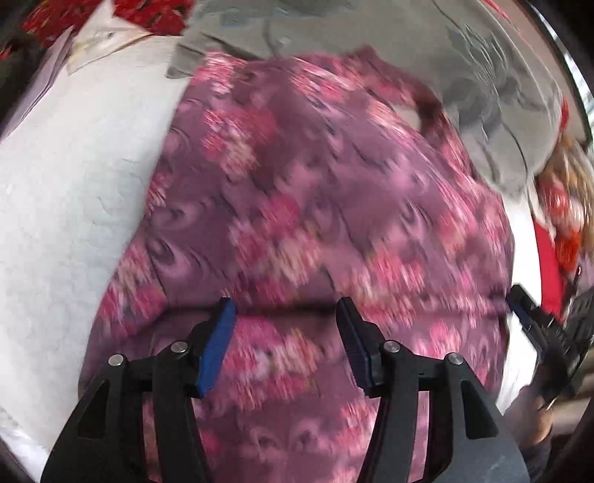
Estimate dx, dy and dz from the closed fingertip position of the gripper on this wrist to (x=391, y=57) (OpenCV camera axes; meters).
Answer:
(0.104, -0.226, 0.031)

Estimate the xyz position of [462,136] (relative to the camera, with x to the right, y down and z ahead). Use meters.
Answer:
(0.228, -0.140, 0.215)

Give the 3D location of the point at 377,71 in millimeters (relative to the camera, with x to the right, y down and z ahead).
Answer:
(88, -176, 173)

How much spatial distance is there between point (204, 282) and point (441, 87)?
1.004 ft

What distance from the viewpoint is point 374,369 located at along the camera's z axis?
6.6 centimetres

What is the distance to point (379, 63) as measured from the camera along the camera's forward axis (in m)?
0.168

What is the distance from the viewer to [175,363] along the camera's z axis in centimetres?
6.2

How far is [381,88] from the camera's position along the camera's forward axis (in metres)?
0.181

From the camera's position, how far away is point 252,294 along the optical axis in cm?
12.2

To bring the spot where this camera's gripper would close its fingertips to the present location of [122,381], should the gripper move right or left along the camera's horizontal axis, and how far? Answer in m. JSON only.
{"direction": "left", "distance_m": 0.055}

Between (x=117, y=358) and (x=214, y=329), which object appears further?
(x=214, y=329)

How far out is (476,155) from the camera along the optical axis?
0.230m

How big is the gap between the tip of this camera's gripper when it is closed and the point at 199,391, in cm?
8.0

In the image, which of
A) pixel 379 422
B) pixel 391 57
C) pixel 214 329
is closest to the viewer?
pixel 379 422

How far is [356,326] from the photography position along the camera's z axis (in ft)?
0.294

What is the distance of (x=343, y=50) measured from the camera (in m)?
0.161

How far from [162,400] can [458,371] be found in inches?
3.79

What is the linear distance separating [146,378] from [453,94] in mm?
354

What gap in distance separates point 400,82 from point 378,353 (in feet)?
0.830

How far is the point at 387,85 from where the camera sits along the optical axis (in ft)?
0.593

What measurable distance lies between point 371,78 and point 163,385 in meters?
0.271

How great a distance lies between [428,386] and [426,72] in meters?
0.281

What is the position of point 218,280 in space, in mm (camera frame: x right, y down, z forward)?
(-40, 21, 121)

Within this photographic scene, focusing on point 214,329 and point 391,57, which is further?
point 391,57

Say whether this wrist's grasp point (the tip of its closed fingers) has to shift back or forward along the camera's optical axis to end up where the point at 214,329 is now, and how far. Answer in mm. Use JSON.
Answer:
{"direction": "back", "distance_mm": 45}

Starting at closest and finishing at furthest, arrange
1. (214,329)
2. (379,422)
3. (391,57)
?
(379,422), (214,329), (391,57)
